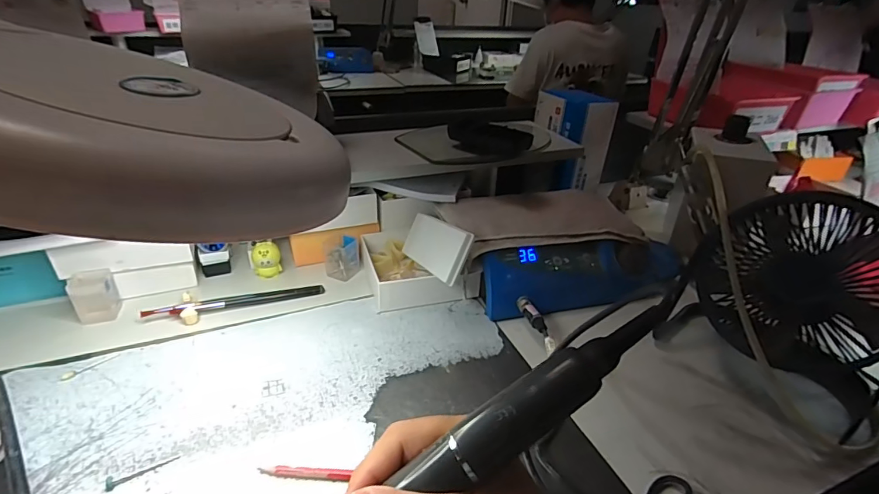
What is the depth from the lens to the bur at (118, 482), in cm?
34.8
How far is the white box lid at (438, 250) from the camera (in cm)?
54.0
